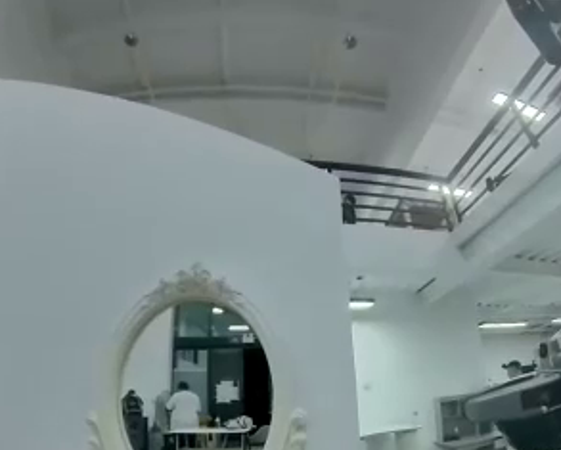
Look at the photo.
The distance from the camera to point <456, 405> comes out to 423 cm.
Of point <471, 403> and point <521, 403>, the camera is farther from point <471, 403>.
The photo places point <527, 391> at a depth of 17 cm.
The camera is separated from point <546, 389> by 16 cm.
